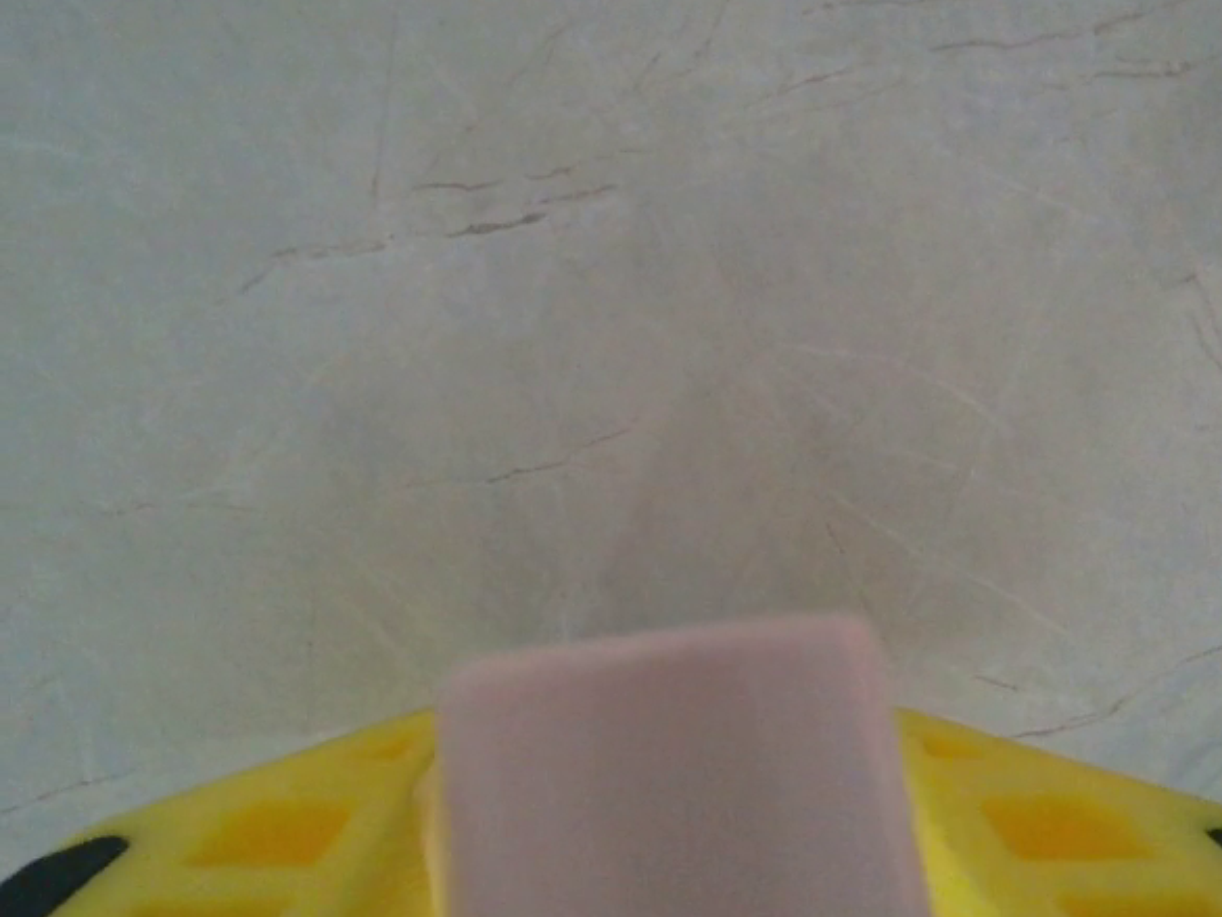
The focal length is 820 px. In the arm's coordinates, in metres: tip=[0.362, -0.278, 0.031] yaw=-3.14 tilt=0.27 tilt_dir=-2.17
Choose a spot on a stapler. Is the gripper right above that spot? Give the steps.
Stapler: at (669, 773)
Where the gripper would land: (663, 749)
Offset right in the picture ≈ 0.000 m
Offset up in the picture ≈ 0.000 m
Picture right, in the arm's axes = (cos(yaw), sin(yaw)) = (cos(-3.14), sin(-3.14)) = (-1.000, -0.002)
Picture up, in the arm's axes = (-sin(yaw), cos(yaw)) = (0.002, -1.000)
Move = offset right · picture right + offset up · picture up = 0.000 · (-1.000, -0.002) + 0.000 · (0.002, -1.000) = (0.000, 0.000) m
New position = tip + move = (0.362, -0.278) + (0.000, 0.000) = (0.362, -0.278) m
Distance to move = √(0.000² + 0.000²) = 0.000 m
Lined up (within 0.02 m)? 0.000 < 0.02, so yes
